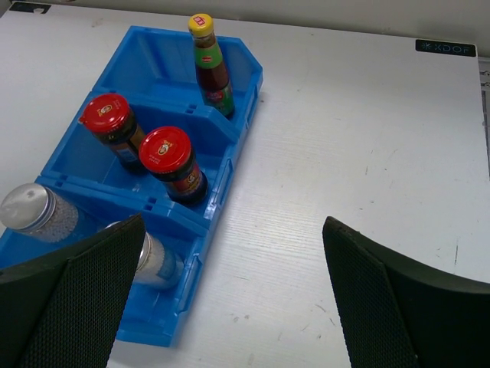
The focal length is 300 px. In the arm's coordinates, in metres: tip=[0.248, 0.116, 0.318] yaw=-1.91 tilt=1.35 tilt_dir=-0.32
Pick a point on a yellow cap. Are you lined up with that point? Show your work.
Yellow cap: pixel (201, 27)
Where the gripper would land if it went straight down: (261, 295)
Gap right in the picture ≈ -0.063 m
Gap up in the picture ≈ 0.304 m
Picture right, in the arm's axes = (cos(yaw), sin(yaw)) = (cos(-1.91), sin(-1.91)) = (-0.333, -0.943)
Picture up, in the arm's axes = (-sin(yaw), cos(yaw)) = (0.943, -0.333)
Move = gap right × picture right + gap up × picture up = -0.063 × (-0.333, -0.943) + 0.304 × (0.943, -0.333) = (0.308, -0.042) m
Target = tip + move = (0.248, 0.116) + (0.308, -0.042) = (0.556, 0.074) m
Length of the move = √(0.308² + (-0.042)²) = 0.311 m
Lined up (within 0.02 m)? 0.311 ≥ 0.02, so no
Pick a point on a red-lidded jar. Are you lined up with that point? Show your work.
Red-lidded jar: pixel (167, 153)
Where the gripper would land if it went straight down: (261, 295)
Gap right in the picture ≈ -0.108 m
Gap up in the picture ≈ 0.150 m
Picture right, in the arm's axes = (cos(yaw), sin(yaw)) = (cos(-1.91), sin(-1.91)) = (-0.333, -0.943)
Picture up, in the arm's axes = (-sin(yaw), cos(yaw)) = (0.943, -0.333)
Move = gap right × picture right + gap up × picture up = -0.108 × (-0.333, -0.943) + 0.150 × (0.943, -0.333) = (0.177, 0.052) m
Target = tip + move = (0.248, 0.116) + (0.177, 0.052) = (0.425, 0.168) m
Length of the move = √(0.177² + 0.052²) = 0.184 m
Lined up (within 0.02 m)? 0.184 ≥ 0.02, so no
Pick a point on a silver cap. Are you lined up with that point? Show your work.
Silver cap: pixel (27, 207)
Where the gripper would land if it went straight down: (261, 295)
Gap right in the picture ≈ -0.257 m
Gap up in the picture ≈ 0.076 m
Picture right, in the arm's axes = (cos(yaw), sin(yaw)) = (cos(-1.91), sin(-1.91)) = (-0.333, -0.943)
Picture up, in the arm's axes = (-sin(yaw), cos(yaw)) = (0.943, -0.333)
Move = gap right × picture right + gap up × picture up = -0.257 × (-0.333, -0.943) + 0.076 × (0.943, -0.333) = (0.157, 0.217) m
Target = tip + move = (0.248, 0.116) + (0.157, 0.217) = (0.405, 0.333) m
Length of the move = √(0.157² + 0.217²) = 0.268 m
Lined up (within 0.02 m)? 0.268 ≥ 0.02, so no
